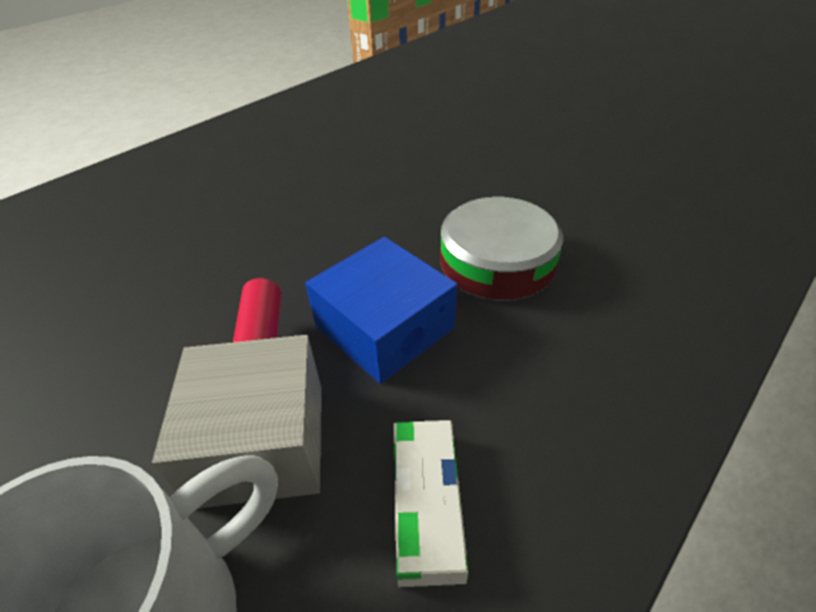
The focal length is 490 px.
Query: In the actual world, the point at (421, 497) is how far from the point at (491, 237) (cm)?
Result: 18cm
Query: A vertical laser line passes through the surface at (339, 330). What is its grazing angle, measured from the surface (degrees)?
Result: 0 degrees
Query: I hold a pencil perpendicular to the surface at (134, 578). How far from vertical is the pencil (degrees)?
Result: 0 degrees
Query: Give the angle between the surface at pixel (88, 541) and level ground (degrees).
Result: 90 degrees
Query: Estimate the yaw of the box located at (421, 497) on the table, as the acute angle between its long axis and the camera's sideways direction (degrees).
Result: 88 degrees
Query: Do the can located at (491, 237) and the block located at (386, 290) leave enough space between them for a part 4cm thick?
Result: no
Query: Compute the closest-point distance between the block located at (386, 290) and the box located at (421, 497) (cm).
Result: 4cm
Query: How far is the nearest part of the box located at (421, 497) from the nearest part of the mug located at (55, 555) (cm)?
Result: 5cm
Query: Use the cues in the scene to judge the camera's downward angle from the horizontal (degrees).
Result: 45 degrees
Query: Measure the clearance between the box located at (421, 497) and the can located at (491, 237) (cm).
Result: 11cm
